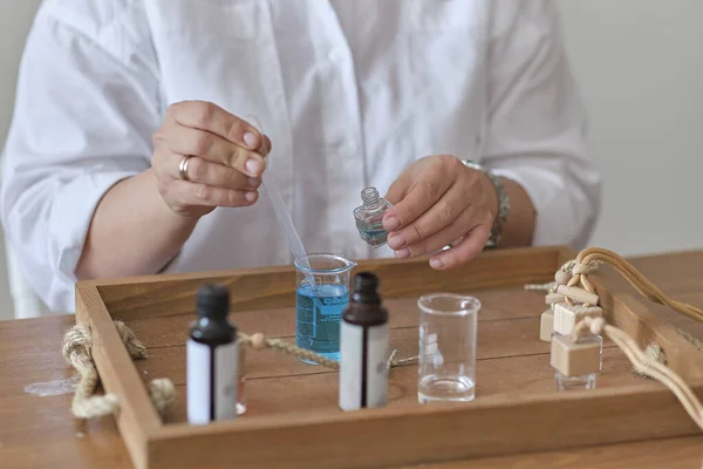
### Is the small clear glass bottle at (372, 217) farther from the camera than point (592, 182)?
no

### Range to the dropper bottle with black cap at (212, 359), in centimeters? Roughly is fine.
Close to 100 centimeters.

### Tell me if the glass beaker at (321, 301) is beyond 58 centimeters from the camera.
yes

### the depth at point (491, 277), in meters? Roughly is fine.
Estimated at 1.38 meters.

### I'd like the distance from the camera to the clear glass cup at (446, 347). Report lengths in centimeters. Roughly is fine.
I'd estimate 111 centimeters.

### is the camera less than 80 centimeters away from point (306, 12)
no

